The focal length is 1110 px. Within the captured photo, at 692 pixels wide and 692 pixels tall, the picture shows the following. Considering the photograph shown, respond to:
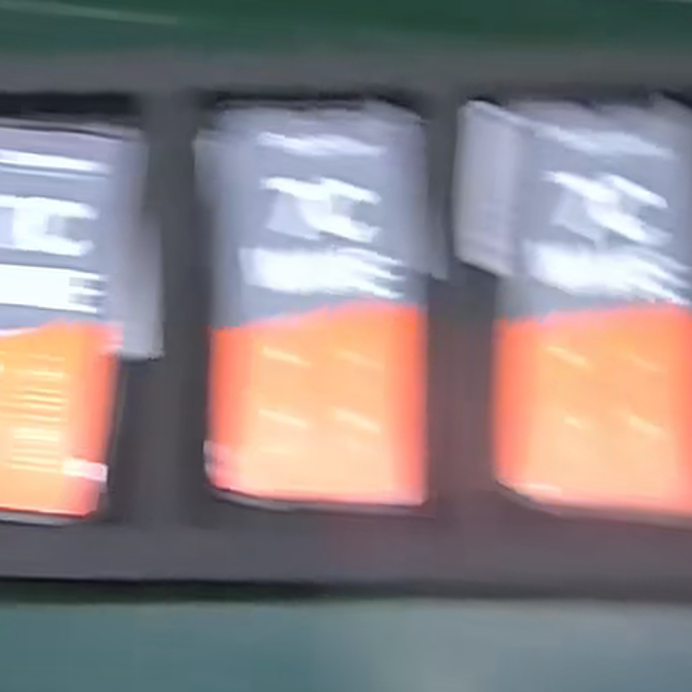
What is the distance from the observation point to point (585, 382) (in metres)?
0.451

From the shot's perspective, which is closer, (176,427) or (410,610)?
(176,427)

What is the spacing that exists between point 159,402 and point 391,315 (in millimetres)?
99

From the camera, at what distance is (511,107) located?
1.567 ft

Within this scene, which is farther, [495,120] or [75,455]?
[495,120]

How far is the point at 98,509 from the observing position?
430 mm

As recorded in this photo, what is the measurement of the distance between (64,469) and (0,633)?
8.8 centimetres

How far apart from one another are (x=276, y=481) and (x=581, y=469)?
11.7 centimetres

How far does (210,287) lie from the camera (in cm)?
44.3

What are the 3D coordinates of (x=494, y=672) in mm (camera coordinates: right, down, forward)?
(63, 142, 493)

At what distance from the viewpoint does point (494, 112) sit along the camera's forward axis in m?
0.474

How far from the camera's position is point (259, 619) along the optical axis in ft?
1.601

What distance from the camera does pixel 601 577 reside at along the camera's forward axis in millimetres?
444

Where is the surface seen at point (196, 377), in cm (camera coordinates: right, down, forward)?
(-6.0, 1.3, 43.7)

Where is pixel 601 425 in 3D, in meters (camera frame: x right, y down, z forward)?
(0.099, 0.031, 0.447)

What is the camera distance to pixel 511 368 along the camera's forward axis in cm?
44.8

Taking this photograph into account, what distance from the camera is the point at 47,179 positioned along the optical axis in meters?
0.452

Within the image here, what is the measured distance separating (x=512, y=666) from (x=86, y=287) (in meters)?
0.246

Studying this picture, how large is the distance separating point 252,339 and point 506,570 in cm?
13.5

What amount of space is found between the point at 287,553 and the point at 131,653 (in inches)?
3.86
